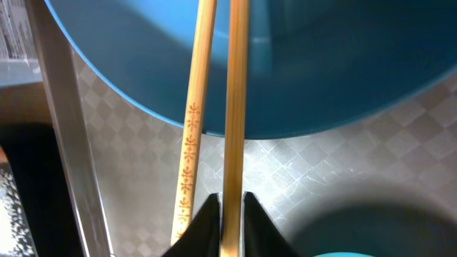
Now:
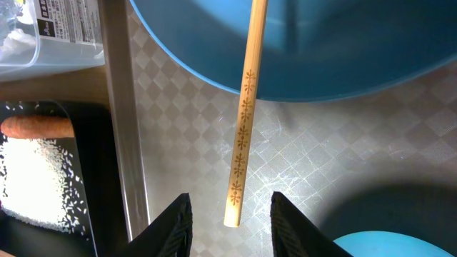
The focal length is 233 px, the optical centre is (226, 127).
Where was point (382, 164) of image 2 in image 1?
[345, 186]
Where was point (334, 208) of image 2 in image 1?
[300, 230]
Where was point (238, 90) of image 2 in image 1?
[185, 124]
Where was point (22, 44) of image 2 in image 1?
out of view
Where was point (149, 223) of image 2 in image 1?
[111, 250]
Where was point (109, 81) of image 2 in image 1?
[50, 100]
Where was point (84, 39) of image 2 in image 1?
[11, 56]
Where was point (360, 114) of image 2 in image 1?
[322, 136]
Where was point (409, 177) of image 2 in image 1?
[371, 198]
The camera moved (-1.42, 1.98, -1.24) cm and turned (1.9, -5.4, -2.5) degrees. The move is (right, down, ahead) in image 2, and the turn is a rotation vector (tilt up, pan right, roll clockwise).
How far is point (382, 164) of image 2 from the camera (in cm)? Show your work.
Same point in image 1: (345, 186)
Lens distortion: small
Without the rotation = (345, 186) rotated by (-1.9, 5.4, 2.5) degrees = (372, 204)
Disparity in y = 204 - 164 = 40 px
Pixels from centre = 204 - 127 = 77 px
Depth = (focal length · move down - pixels from centre · move ahead) / disparity = (233 · 1.98 - 77 · (-1.24)) / 40 = (461.34 - (-95.48)) / 40 = 556.82 / 40 = 13.9 cm
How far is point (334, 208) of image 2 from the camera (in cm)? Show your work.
Same point in image 1: (300, 230)
Lens distortion: small
Without the rotation = (300, 230) rotated by (-1.9, 5.4, 2.5) degrees = (321, 247)
Disparity in y = 247 - 208 = 39 px
Pixels from centre = 247 - 127 = 120 px
Depth = (focal length · move down - pixels from centre · move ahead) / disparity = (233 · 1.98 - 120 · (-1.24)) / 39 = (461.34 - (-148.8)) / 39 = 610.14 / 39 = 15.6 cm
